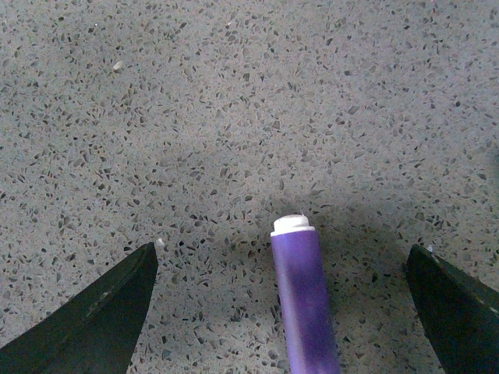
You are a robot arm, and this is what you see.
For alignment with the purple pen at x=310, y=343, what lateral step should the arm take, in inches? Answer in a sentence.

The off-center distance of the purple pen at x=310, y=343 from the gripper centerline is 0.4 inches to the right.

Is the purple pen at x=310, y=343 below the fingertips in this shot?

Yes.

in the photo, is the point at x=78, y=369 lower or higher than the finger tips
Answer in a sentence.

The point at x=78, y=369 is lower in the photo.

